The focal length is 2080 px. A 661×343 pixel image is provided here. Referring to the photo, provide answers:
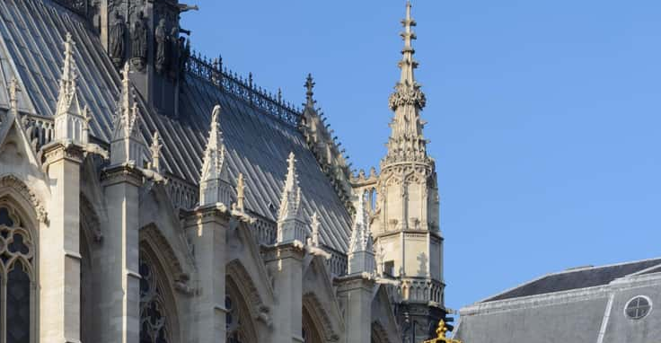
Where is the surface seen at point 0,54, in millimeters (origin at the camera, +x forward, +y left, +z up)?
(64444, 10263, 3647)

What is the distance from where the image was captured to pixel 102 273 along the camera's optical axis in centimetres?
6052

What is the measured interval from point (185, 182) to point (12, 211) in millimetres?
8806

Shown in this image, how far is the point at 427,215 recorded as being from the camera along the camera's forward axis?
79419 millimetres

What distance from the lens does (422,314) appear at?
77401mm

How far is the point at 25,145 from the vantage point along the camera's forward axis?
59.4 m

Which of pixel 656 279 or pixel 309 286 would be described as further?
pixel 309 286

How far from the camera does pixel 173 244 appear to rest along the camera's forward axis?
64.1 m

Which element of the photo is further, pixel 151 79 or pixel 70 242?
pixel 151 79

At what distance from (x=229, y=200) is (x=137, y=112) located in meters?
4.24

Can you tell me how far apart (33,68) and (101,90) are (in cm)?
351

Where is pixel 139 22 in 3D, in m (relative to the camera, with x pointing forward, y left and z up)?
(71.27, 6.55, 5.10)

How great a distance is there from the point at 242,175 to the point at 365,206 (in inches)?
415

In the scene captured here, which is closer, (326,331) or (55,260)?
(55,260)

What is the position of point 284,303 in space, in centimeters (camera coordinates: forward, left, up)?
(6904, 153, -440)

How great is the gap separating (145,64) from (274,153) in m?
9.58

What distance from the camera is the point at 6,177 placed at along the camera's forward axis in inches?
2322

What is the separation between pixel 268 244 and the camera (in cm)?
6946

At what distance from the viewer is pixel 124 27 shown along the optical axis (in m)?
71.3

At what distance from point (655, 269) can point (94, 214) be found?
53.4 ft

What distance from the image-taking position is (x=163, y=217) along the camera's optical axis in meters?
63.9
